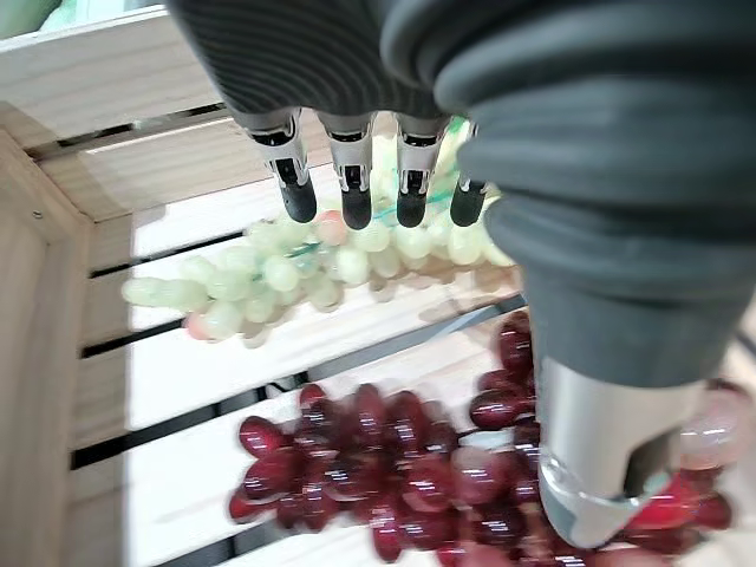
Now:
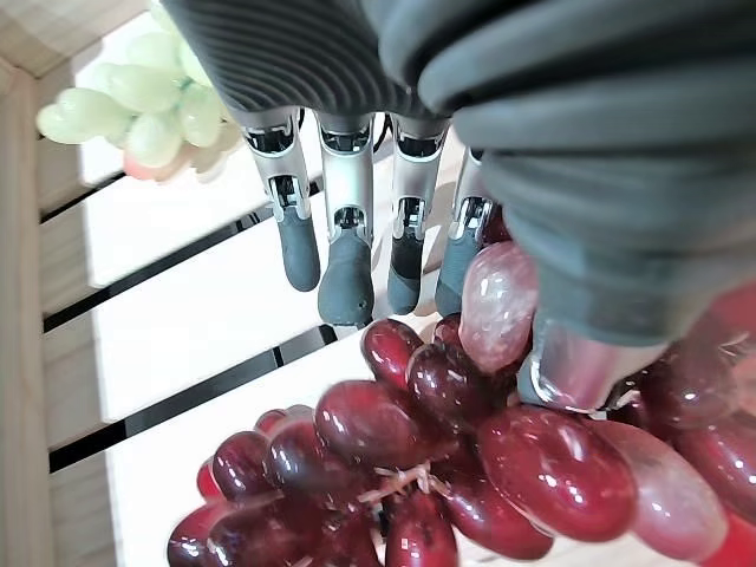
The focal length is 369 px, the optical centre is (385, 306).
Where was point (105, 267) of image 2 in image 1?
[144, 411]
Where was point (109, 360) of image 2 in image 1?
[136, 506]
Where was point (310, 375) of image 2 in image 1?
[331, 536]
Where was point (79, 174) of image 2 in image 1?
[129, 319]
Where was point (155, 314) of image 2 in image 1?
[190, 463]
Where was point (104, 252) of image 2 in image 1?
[146, 396]
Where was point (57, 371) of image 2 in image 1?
[77, 512]
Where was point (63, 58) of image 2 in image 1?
[126, 213]
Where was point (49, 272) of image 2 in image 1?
[83, 408]
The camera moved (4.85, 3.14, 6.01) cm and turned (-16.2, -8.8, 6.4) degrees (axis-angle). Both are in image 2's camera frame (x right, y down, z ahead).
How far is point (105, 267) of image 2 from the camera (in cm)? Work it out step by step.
Match in image 1: (144, 411)
Lens distortion: small
Corrected for the turn = (144, 411) rotated by (16.2, 8.8, -6.4) degrees = (232, 320)
Parallax in x = 232 − 105 = 127 px
Pixels from centre = 232 − 385 = -153 px
Depth = (focal length × move right − pixels from centre × move ahead) ÷ parallax = (369 × 4.85 − (-153) × 6.01) ÷ 127 = (1789.65 − (-919.53)) ÷ 127 = 2709.18 ÷ 127 = 21.3 cm
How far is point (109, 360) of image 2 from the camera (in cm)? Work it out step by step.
Match in image 1: (136, 506)
Lens distortion: small
Corrected for the turn = (136, 506) rotated by (16.2, 8.8, -6.4) degrees = (245, 395)
Parallax in x = 245 − 109 = 136 px
Pixels from centre = 245 − 385 = -140 px
Depth = (focal length × move right − pixels from centre × move ahead) ÷ parallax = (369 × 4.85 − (-140) × 6.01) ÷ 136 = (1789.65 − (-841.4)) ÷ 136 = 2631.05 ÷ 136 = 19.3 cm
